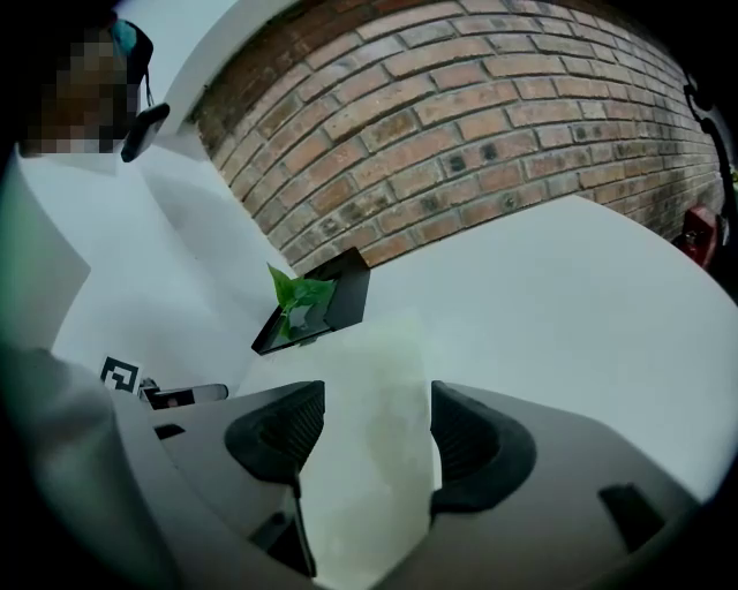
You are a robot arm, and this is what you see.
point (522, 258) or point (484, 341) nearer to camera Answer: Pretty sure it's point (484, 341).
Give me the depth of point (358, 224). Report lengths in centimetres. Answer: About 42.2 cm from the camera.
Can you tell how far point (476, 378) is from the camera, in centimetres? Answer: Somewhere near 18.3 cm.
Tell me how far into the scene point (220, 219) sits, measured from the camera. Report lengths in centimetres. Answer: Roughly 35.9 cm.
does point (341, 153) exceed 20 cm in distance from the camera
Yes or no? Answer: Yes.
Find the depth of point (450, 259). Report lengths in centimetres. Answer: Looks like 35.1 cm.
